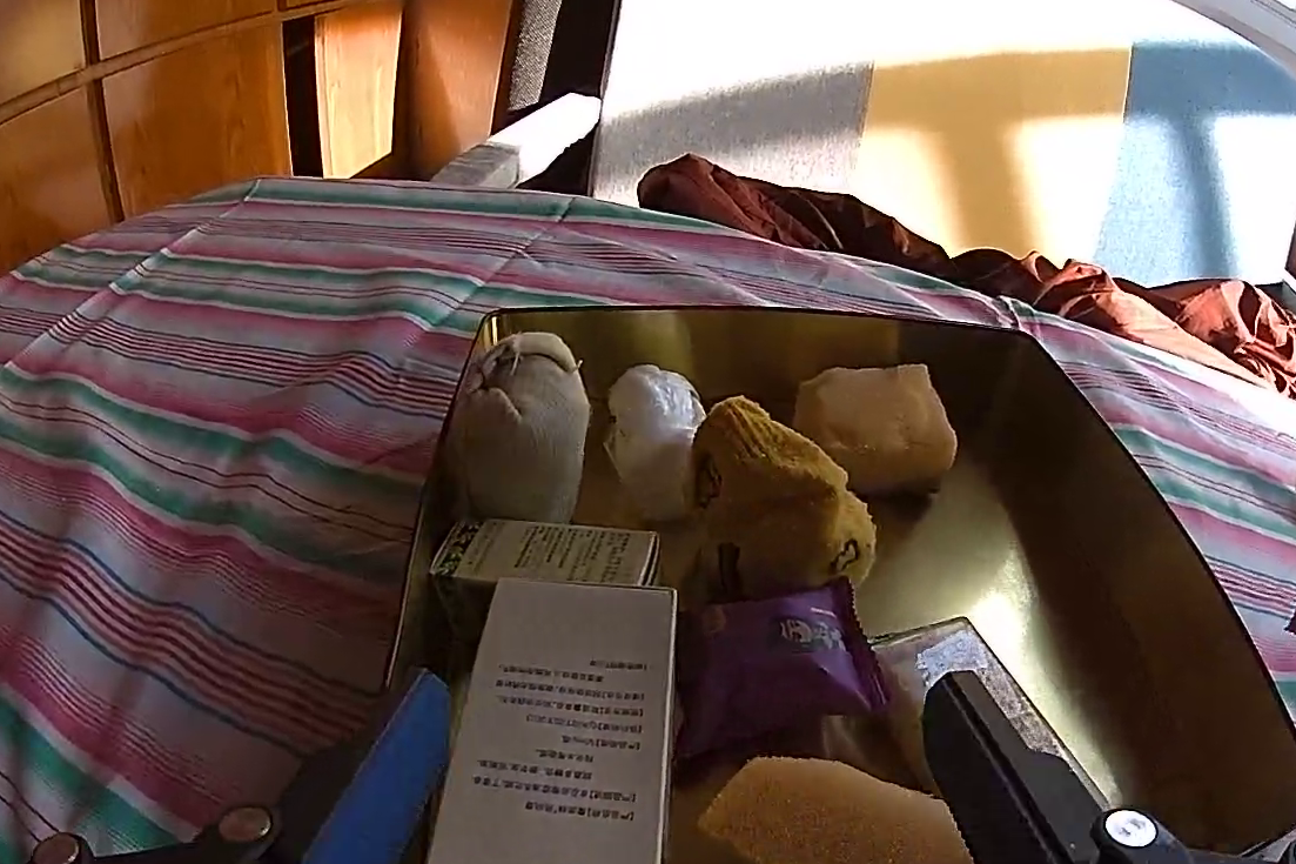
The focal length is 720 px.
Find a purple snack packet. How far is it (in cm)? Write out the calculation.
Pixel: (757, 667)
Endpoints: (750, 601), (783, 729)
Size in the image = sqrt((783 - 750)**2 + (729 - 601)**2) = 132 px
True size ~ 4.0 cm
Depth = focal length * true size / size in the image = 720 * 4.0 / 132 = 21.8 cm
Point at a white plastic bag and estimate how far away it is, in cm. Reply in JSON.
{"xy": [659, 413], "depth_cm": 29.0}
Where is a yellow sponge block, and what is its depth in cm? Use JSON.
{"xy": [861, 863], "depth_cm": 13.2}
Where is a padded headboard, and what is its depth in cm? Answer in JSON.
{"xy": [998, 94], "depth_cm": 84.2}
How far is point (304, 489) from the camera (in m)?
0.290
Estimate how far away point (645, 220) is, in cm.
52.6
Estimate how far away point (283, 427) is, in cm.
31.7
